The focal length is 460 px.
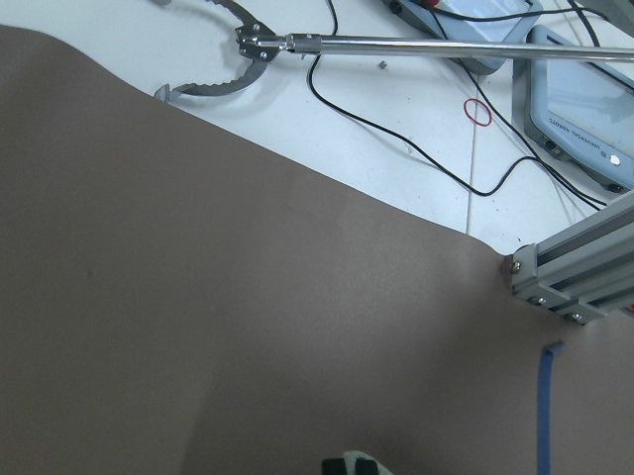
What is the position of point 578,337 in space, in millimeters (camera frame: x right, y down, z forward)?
(185, 70, 327)

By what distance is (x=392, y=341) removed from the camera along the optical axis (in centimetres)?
27.1

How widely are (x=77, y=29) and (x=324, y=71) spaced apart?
239mm

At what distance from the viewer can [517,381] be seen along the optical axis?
293 millimetres

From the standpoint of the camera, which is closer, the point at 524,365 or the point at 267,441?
the point at 267,441

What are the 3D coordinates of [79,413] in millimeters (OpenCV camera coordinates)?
(-102, 75, 198)

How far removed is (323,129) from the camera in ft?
1.53

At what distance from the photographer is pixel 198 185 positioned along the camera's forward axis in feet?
0.87

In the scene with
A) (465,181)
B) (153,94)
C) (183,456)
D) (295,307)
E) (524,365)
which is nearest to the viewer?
(183,456)

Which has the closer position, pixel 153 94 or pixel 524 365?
pixel 524 365

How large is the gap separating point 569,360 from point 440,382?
4.33 inches

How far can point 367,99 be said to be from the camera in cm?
50.8

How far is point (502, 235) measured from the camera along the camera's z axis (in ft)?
1.64

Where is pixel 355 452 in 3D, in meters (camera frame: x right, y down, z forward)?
(0.019, 0.107, 0.232)

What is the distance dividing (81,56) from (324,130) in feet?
0.80

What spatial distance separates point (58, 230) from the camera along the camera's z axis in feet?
0.74

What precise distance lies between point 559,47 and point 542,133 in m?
0.11

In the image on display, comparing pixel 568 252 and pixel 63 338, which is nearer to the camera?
pixel 63 338

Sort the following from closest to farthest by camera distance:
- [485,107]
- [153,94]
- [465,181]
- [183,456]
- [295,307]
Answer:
[183,456] < [295,307] < [153,94] < [465,181] < [485,107]

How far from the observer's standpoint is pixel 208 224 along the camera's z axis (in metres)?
0.26

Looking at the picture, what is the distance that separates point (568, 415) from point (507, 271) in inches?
3.91

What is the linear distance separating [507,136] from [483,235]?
166 millimetres

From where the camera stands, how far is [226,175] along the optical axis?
0.27m
